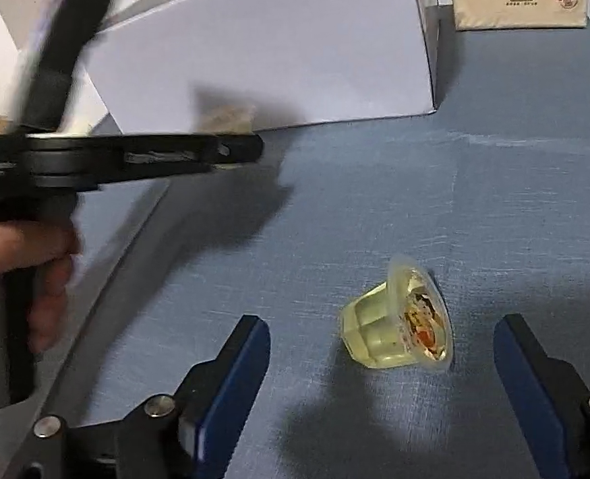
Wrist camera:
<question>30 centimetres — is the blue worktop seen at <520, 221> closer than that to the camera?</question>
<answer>Yes</answer>
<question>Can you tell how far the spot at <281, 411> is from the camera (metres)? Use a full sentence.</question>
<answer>The spot at <281, 411> lies at roughly 0.165 metres from the camera.</answer>
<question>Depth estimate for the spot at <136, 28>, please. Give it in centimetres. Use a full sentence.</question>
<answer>From the viewpoint of this photo, the spot at <136, 28> is 26.8 centimetres away.</answer>
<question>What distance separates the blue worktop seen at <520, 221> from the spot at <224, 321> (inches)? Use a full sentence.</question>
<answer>distance from the blue worktop seen at <520, 221> to the spot at <224, 321> is roughly 6.2 inches</answer>
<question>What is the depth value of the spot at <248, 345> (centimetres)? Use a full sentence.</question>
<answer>Looking through the camera, the spot at <248, 345> is about 10.4 centimetres away.</answer>
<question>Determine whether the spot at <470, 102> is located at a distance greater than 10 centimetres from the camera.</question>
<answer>Yes</answer>
